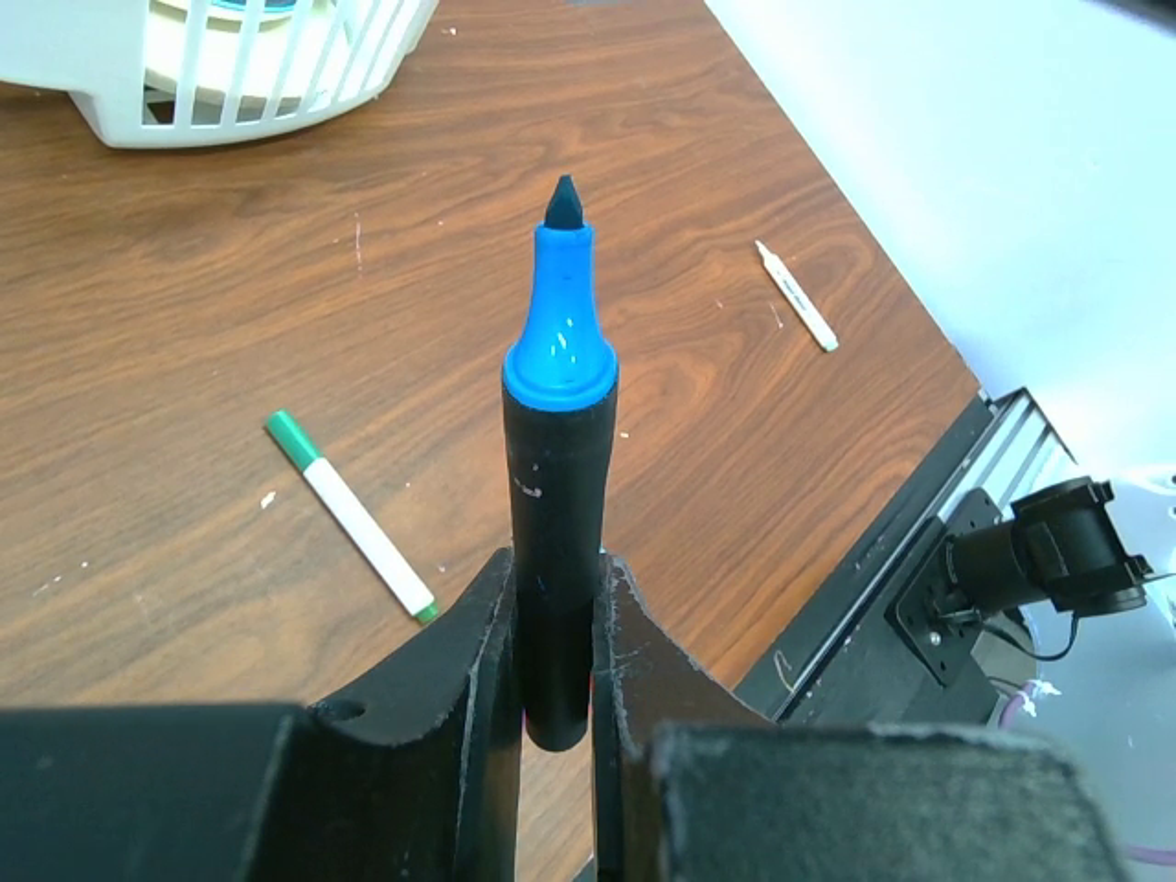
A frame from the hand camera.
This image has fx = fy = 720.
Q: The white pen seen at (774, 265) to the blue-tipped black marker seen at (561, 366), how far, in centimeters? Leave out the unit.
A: 55.7
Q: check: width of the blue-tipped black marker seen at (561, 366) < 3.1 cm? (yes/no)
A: yes
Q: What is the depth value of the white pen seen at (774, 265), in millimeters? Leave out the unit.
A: 609
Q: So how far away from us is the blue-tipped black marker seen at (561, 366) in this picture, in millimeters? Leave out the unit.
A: 94
